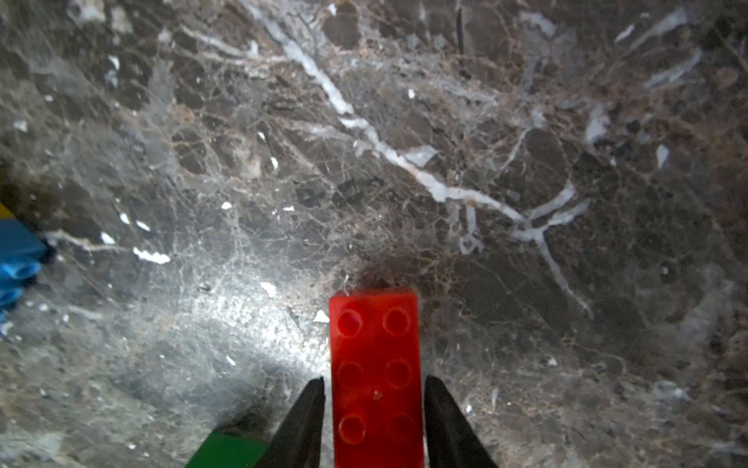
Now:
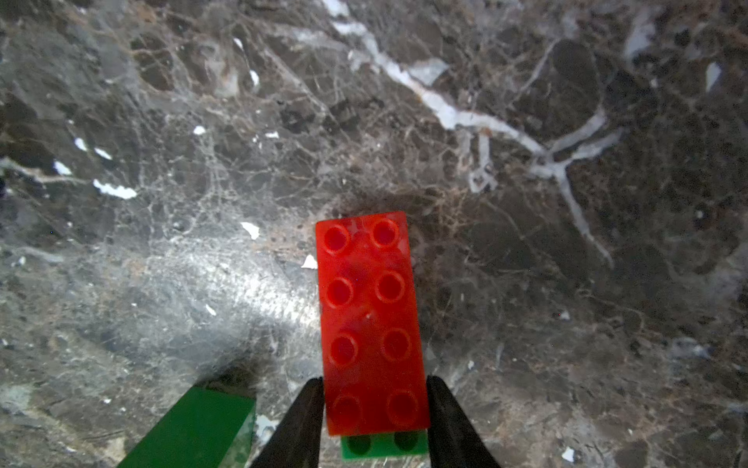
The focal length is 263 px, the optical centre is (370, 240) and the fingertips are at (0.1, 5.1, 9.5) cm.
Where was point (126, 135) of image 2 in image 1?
[163, 210]
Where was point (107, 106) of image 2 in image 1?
[149, 187]
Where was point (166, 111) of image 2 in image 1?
[199, 190]
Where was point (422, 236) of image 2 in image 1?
[420, 292]
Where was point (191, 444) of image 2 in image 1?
out of view
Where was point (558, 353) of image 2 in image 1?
[548, 397]
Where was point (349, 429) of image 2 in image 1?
out of view
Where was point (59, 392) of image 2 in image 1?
[88, 439]
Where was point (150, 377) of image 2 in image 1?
[173, 424]
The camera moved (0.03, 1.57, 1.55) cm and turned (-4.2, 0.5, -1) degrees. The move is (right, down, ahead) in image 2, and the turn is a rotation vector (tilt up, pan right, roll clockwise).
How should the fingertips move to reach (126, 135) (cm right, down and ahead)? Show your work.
Match in image 1: (163, 210)
Lens distortion: small
With the camera's turn undone = (163, 210) rotated by (4.2, -0.5, 1) degrees = (158, 186)
Parallax in y = 186 − 135 = 51 px
Pixels from centre = 186 − 240 = -54 px
Depth = (focal length × move down − pixels from centre × move ahead) ÷ parallax = (263 × 1.57 − (-54) × 1.55) ÷ 51 = (412.91 − (-83.7)) ÷ 51 = 496.61 ÷ 51 = 9.7 cm
Right of the camera ≈ -9.1 cm
Down from the camera ≈ -3.6 cm
From the fingertips = (right, down, depth) − fingertips = (-9.1, -3.6, 9.7) − (0.1, 5.1, 9.5) = (-9.2, -8.7, 0.2) cm
If I closed now, would that point be between the fingertips? no
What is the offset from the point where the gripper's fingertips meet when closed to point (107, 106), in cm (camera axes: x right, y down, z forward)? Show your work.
Match in image 1: (149, 187)
Lens distortion: small
With the camera's turn undone = (149, 187) rotated by (4.2, -0.5, 1) degrees = (142, 162)
Parallax in y = 162 − 106 = 56 px
Pixels from centre = 162 − 240 = -78 px
Depth = (focal length × move down − pixels from centre × move ahead) ÷ parallax = (263 × 1.57 − (-78) × 1.55) ÷ 56 = (412.91 − (-120.9)) ÷ 56 = 533.81 ÷ 56 = 9.5 cm
Right of the camera ≈ -9.6 cm
Down from the camera ≈ -4.6 cm
From the fingertips = (right, down, depth) − fingertips = (-9.6, -4.6, 9.5) − (0.1, 5.1, 9.5) = (-9.7, -9.7, 0.0) cm
If I closed now, would that point be between the fingertips? no
